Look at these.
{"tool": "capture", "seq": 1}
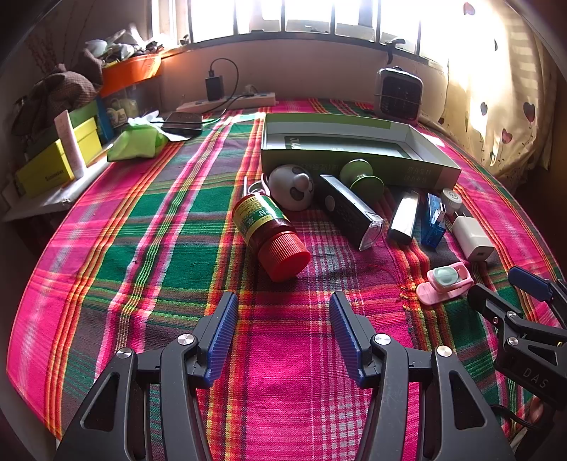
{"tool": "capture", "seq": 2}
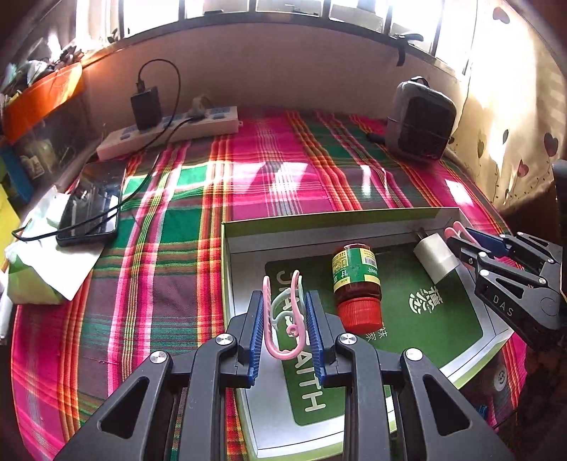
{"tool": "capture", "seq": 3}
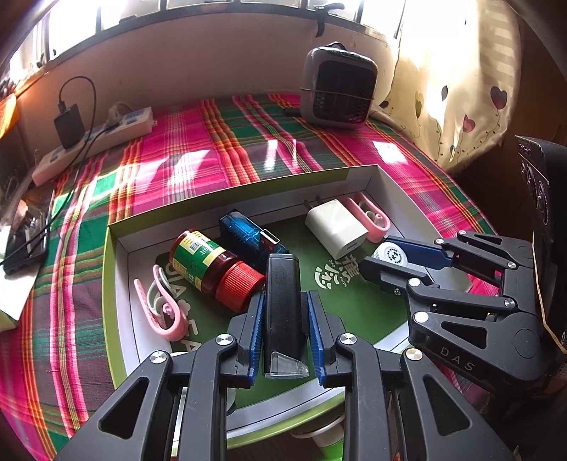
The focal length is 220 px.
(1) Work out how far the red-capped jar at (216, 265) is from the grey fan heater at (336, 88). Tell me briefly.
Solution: I get 29.5 cm.
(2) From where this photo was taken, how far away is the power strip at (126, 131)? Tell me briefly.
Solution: Looks like 23.4 cm.
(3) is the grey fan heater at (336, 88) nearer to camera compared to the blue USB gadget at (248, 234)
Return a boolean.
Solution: false
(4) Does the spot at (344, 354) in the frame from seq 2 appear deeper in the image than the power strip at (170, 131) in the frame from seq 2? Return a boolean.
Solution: false
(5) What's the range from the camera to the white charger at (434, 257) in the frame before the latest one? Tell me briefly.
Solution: I'd say 15.5 cm.
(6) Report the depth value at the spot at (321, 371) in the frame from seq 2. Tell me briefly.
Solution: Its depth is about 6.7 cm.
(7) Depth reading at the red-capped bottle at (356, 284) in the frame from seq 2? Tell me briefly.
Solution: It's roughly 12.5 cm from the lens.
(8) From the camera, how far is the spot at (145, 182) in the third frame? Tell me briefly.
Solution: Depth: 19.3 cm.
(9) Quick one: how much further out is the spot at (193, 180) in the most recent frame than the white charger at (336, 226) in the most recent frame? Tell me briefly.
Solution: Around 4.5 cm deeper.
